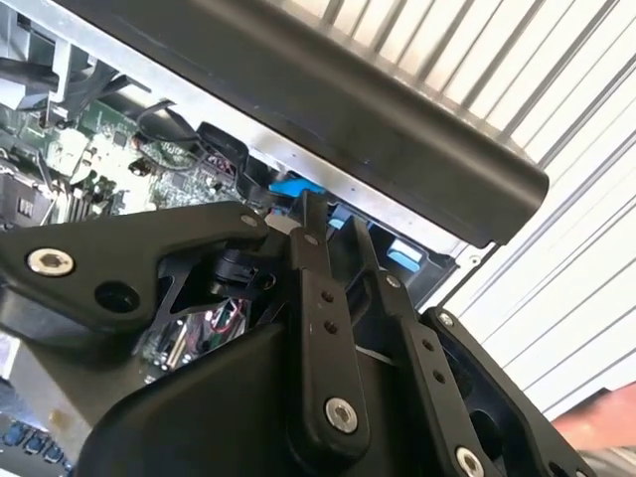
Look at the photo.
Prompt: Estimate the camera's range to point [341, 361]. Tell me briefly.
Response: It's roughly 3.0in from the lens.

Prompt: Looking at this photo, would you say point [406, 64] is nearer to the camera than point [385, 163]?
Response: No.

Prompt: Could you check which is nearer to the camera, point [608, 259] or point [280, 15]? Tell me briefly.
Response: It looks like point [280, 15] is nearer.

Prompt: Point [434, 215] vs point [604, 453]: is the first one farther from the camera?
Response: No.

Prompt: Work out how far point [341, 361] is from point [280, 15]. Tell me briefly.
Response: Best guess: 5.0in.

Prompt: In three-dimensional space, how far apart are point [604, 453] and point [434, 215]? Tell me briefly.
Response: They're about 26.9in apart.

